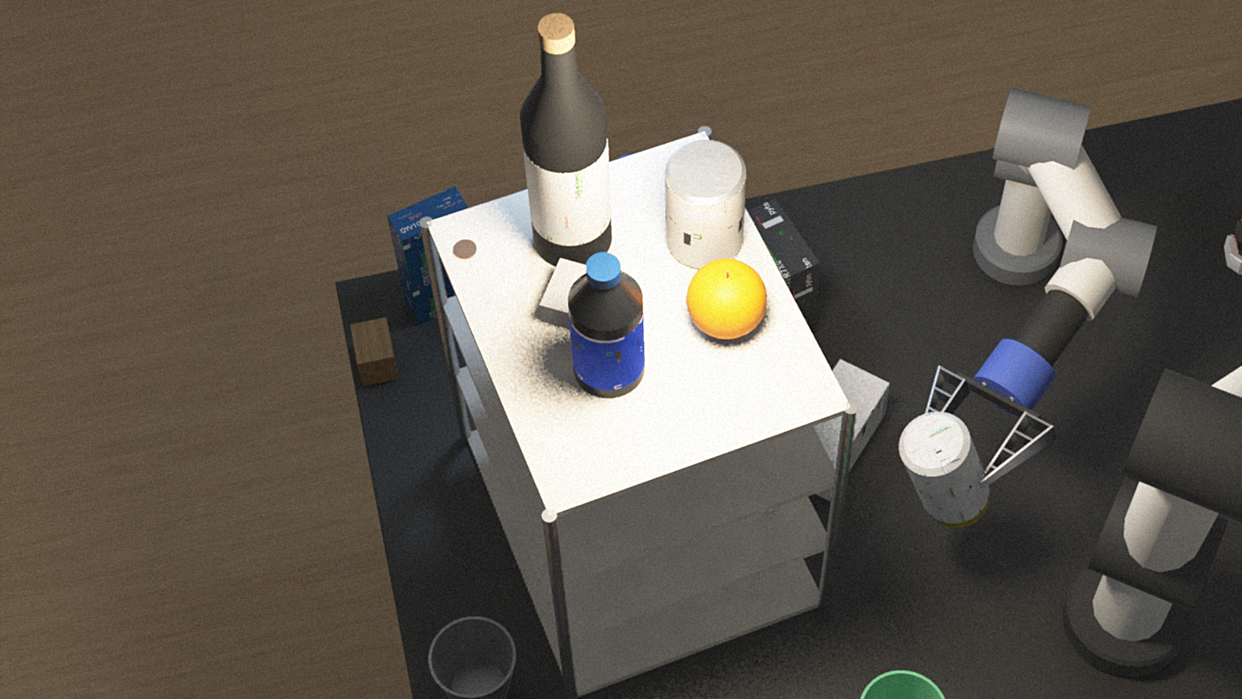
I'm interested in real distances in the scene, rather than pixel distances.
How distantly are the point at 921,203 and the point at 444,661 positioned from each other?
826 mm

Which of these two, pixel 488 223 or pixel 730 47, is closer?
pixel 488 223

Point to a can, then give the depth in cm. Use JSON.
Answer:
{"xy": [704, 202], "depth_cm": 180.2}

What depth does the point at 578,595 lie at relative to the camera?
6.611 ft

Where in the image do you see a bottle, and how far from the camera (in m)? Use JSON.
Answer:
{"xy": [607, 328], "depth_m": 1.723}

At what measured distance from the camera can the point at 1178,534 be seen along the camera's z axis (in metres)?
1.82

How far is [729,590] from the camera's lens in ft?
7.10

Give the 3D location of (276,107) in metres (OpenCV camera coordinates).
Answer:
(-0.650, -0.456, 3.772)

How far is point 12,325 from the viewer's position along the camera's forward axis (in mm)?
3525

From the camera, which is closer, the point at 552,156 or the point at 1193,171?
the point at 552,156

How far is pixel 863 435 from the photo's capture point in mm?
2226

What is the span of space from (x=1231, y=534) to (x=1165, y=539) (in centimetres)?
38.8

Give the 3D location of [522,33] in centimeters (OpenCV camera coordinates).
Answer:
(-19.1, -60.9, 385.5)

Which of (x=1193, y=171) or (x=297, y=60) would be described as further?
(x=297, y=60)

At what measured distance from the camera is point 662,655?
2.12 m

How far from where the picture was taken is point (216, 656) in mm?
3176

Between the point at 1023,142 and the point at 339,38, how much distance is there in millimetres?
2078

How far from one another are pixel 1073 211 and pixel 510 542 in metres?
0.70

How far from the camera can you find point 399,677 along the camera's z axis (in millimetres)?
3149
